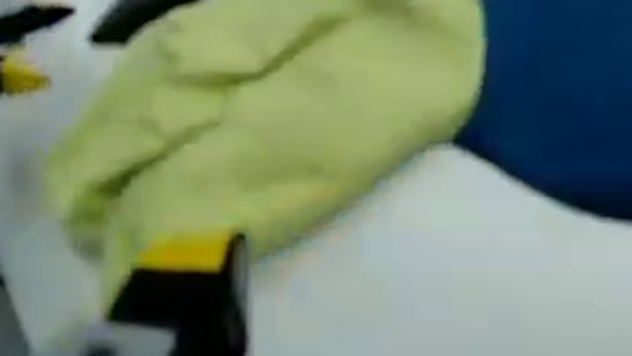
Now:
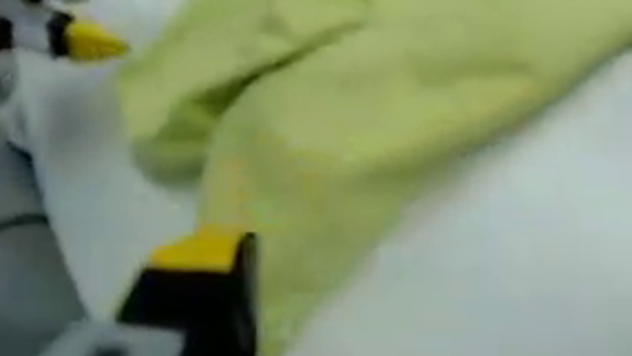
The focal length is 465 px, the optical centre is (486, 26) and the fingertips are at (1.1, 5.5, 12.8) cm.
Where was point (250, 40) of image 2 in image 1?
[133, 137]
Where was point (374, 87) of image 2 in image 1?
[216, 187]
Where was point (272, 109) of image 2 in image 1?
[144, 204]
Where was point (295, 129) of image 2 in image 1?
[155, 220]
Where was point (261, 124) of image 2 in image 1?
[137, 217]
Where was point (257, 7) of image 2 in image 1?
[141, 105]
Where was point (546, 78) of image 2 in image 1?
[346, 179]
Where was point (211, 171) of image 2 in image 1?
[107, 251]
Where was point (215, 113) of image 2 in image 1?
[110, 201]
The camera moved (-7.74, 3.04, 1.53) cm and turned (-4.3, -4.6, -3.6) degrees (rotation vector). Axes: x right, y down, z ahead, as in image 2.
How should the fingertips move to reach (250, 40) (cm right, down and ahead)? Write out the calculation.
In image 1: (133, 137)
Lens distortion: too large to triangulate
Depth by eye ≈ 24.5 cm
Right of the camera ≈ -13.7 cm
Down from the camera ≈ 0.8 cm
From the fingertips = (right, down, depth) - fingertips = (-13.7, 0.8, 24.5) - (1.1, 5.5, 12.8) = (-14.8, -4.7, 11.7) cm
Between the fingers? no
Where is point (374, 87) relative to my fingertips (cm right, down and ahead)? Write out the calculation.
In image 1: (216, 187)
Lens distortion: too large to triangulate
Depth by eye ≈ 20.0 cm
Right of the camera ≈ -5.0 cm
Down from the camera ≈ 2.7 cm
From the fingertips = (right, down, depth) - fingertips = (-5.0, 2.7, 20.0) - (1.1, 5.5, 12.8) = (-6.1, -2.8, 7.2) cm
Between the fingers? no
